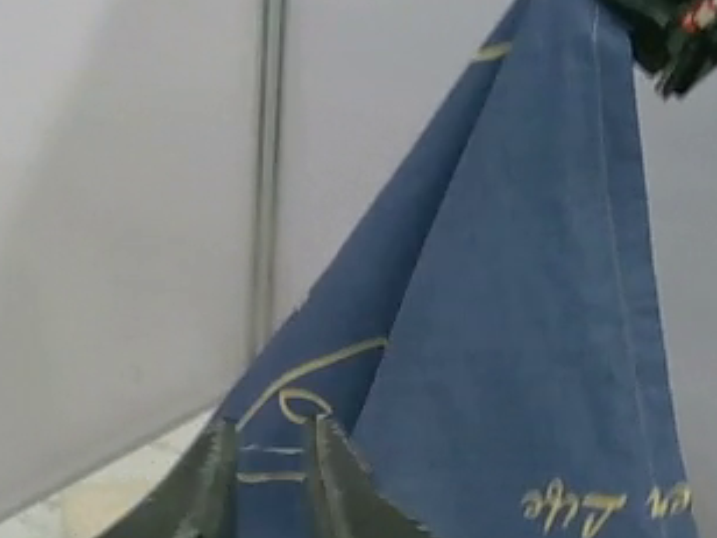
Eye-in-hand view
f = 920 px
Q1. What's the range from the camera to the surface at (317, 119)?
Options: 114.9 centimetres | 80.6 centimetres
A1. 114.9 centimetres

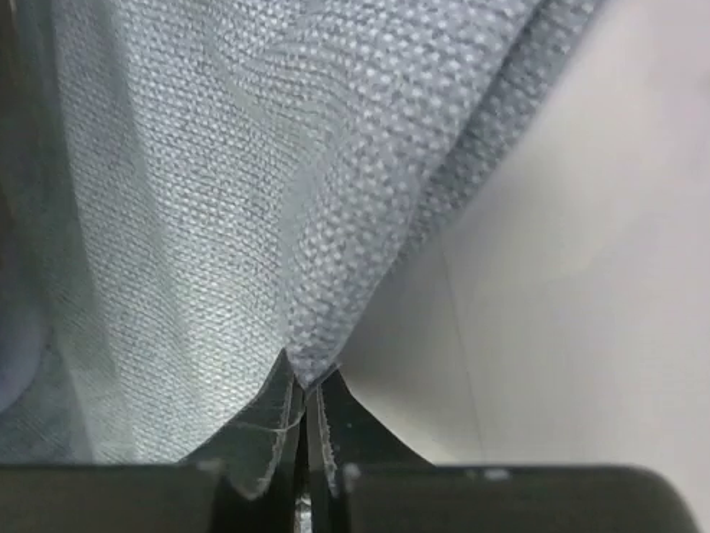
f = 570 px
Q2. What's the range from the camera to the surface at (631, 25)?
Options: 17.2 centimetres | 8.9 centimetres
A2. 8.9 centimetres

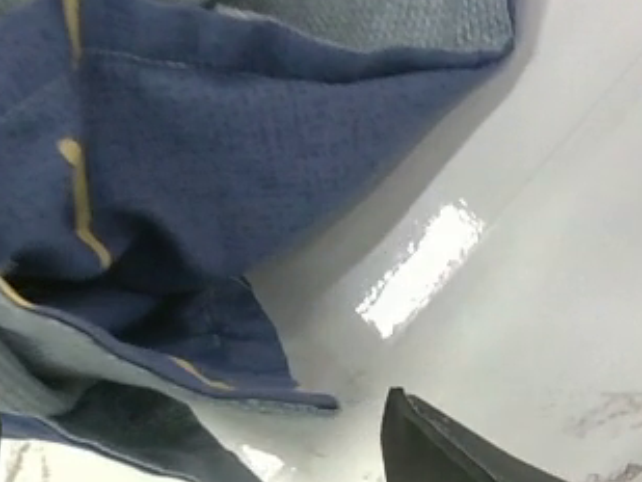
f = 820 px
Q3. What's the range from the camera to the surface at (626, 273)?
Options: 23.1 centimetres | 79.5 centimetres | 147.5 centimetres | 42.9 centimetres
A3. 23.1 centimetres

